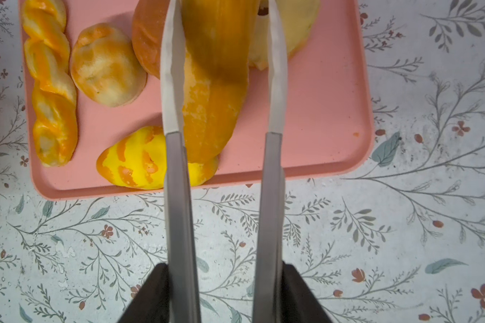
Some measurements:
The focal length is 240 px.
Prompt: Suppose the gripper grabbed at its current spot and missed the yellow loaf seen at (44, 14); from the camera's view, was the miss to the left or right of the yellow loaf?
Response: Right

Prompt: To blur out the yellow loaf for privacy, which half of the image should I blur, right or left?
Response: Left

